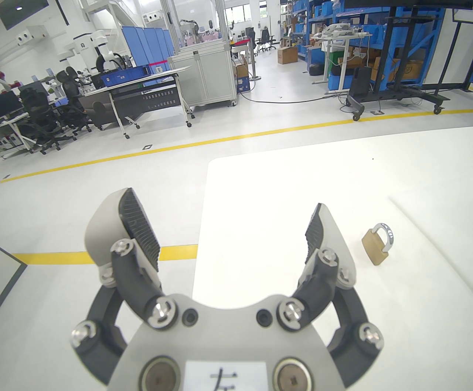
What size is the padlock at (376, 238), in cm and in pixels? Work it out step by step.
True size ≈ 4.1 cm
Edge pixels: (370, 229), (387, 255)
Apparent size = √((387 − 370)² + (255 − 229)²) = 31 px
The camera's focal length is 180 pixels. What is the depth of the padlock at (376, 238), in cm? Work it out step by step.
Depth = focal length × true size ÷ apparent size = 180 × 4.1 ÷ 31 = 23.8 cm
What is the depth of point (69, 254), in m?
1.391
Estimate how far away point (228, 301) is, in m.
0.258
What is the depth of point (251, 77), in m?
4.441
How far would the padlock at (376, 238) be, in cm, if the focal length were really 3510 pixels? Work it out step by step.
Depth = focal length × true size ÷ apparent size = 3510 × 4.1 ÷ 31 = 464.2 cm
